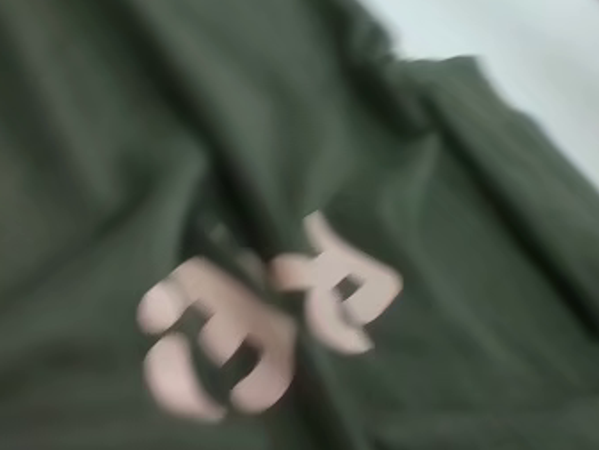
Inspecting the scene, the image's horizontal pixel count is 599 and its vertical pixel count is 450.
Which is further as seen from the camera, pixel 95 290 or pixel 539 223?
pixel 539 223

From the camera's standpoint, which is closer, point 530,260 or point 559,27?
point 530,260

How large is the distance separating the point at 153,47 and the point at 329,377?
167 mm

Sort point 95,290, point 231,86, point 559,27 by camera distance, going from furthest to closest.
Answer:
point 559,27 → point 231,86 → point 95,290

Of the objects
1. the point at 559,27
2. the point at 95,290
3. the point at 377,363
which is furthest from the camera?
the point at 559,27

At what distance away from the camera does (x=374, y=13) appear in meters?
0.60

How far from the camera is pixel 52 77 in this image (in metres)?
0.40

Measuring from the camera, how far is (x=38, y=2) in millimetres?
429

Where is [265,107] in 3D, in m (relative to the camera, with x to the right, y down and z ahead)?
(-0.015, -0.051, 0.466)

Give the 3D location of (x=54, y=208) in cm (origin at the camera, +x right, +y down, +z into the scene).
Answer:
(-7.7, -0.5, 34.9)

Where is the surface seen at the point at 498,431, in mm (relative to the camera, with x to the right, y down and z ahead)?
(69, 72, 378)

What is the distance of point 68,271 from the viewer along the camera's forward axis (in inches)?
12.73

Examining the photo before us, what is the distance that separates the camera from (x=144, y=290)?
330mm

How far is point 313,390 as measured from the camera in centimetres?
33.6

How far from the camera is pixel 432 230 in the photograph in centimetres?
46.2

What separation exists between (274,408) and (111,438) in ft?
0.19

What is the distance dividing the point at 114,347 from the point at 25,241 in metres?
0.05

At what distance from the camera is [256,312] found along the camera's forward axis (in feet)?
1.16

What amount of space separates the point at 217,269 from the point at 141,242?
0.03 meters

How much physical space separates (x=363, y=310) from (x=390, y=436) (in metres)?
0.06

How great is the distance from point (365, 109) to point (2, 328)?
0.820 ft

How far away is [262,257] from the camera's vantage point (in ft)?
1.26

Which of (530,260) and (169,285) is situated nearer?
(169,285)
